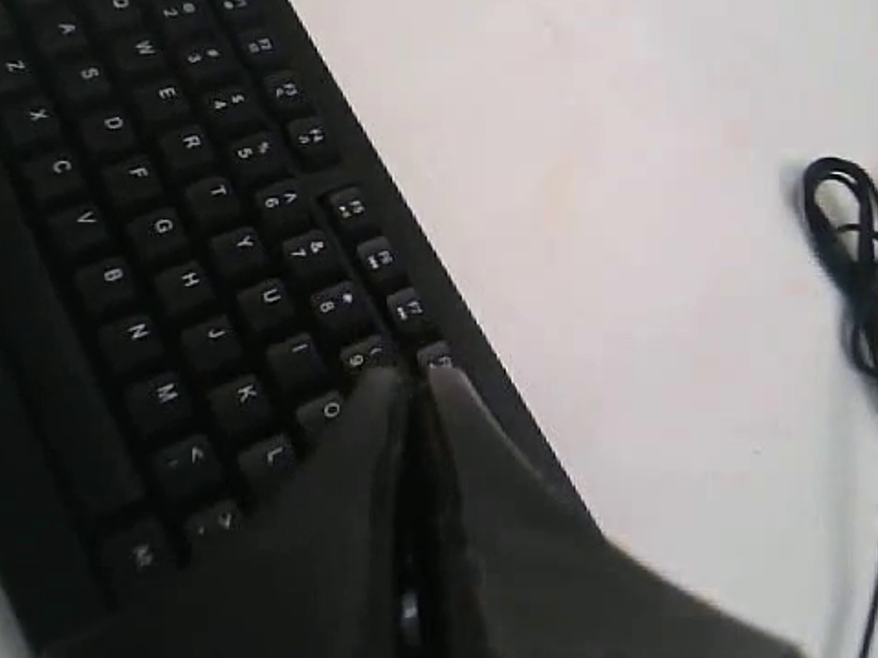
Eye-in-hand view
- The gripper must shift which way to line up with the keyboard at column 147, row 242, left or right?
1: left
2: right
- 1: left
- How far is it, along the gripper's heading, from the fingertips to the keyboard?
1: 20.7 centimetres
2: 14.4 centimetres
- 2: 14.4 centimetres
